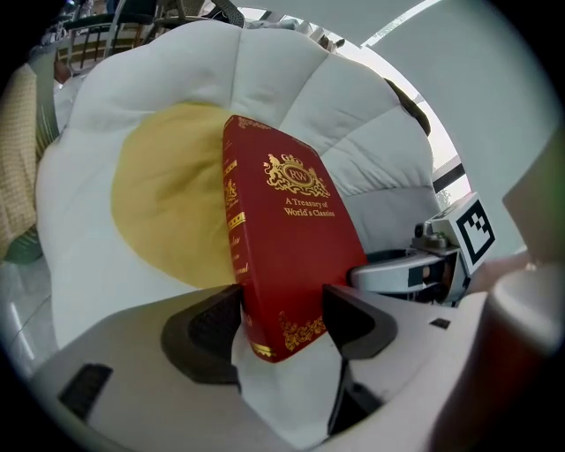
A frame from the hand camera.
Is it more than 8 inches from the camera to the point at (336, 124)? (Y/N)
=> Y.
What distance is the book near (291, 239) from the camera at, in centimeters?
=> 10.8 centimeters or so.
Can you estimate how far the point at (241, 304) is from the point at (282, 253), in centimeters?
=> They're about 4.9 centimeters apart.
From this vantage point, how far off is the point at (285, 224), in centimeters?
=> Around 11.1 centimeters.
